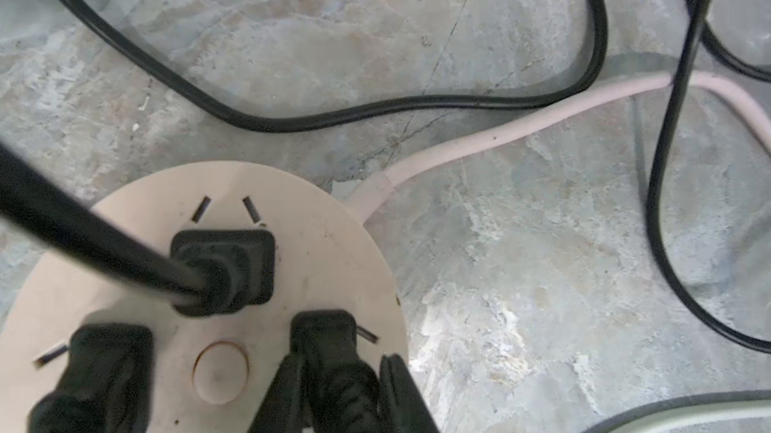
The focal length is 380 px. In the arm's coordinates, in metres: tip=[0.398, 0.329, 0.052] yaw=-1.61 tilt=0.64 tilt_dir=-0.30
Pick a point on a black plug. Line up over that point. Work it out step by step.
Black plug: pixel (322, 330)
Going straight down, the gripper lands at: (339, 379)
Offset right in the image ≈ -0.003 m
Offset up in the image ≈ 0.009 m
Image right, in the arm's axes = (cos(yaw), sin(yaw)) = (cos(-1.61), sin(-1.61)) = (-0.039, -0.999)
Image up, in the arm's axes = (-sin(yaw), cos(yaw)) = (0.999, -0.039)
Move = offset right × image right + offset up × image up = -0.003 × (-0.039, -0.999) + 0.009 × (0.999, -0.039) = (0.009, 0.003) m
Goal = tip + move = (0.398, 0.329) + (0.009, 0.003) = (0.407, 0.332) m
Distance to move = √(0.009² + 0.003²) = 0.009 m
Lined up before the move (within 0.02 m)? 0.009 < 0.02, so yes
